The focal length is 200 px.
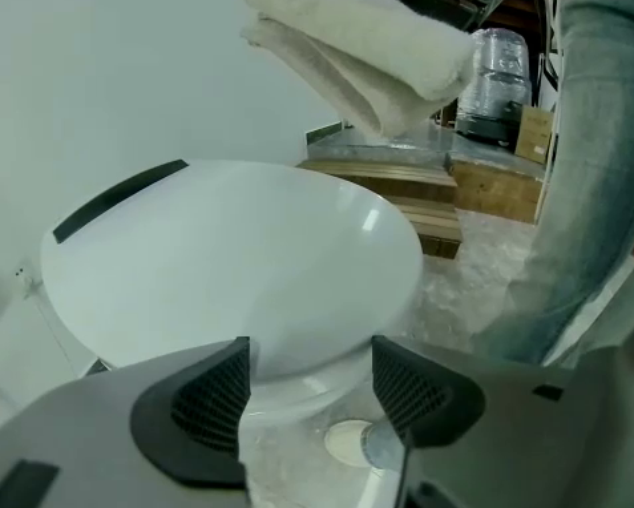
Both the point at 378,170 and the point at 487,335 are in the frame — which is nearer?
the point at 487,335

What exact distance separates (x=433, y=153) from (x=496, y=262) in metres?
0.753

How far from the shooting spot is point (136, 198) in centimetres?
25.8

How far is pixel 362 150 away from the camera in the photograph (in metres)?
1.263

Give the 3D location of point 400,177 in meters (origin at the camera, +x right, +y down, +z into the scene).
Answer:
(0.448, -0.404, 0.987)

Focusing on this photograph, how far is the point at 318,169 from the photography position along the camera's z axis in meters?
1.193

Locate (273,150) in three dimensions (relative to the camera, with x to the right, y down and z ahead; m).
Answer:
(-0.252, -0.597, 1.062)

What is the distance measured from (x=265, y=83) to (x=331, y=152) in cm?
66.2

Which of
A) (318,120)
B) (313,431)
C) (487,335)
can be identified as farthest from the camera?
(318,120)

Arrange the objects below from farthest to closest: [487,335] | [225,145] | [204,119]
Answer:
[225,145] → [204,119] → [487,335]

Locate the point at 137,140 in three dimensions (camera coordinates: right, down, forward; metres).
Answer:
(-0.558, -0.350, 0.439)

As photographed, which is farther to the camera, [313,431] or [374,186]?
[374,186]

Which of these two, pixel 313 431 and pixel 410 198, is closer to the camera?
pixel 313 431

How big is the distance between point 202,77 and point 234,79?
0.599 feet

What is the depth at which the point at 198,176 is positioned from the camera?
1.034ft

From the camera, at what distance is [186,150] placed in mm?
609

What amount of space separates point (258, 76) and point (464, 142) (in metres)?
1.542

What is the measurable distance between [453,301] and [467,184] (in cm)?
76.2

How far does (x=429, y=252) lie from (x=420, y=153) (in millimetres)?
724

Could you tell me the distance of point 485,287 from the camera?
0.638 metres

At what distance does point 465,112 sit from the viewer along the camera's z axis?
5.385 ft

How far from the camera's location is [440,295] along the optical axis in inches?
25.51

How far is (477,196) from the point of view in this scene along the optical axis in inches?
38.50
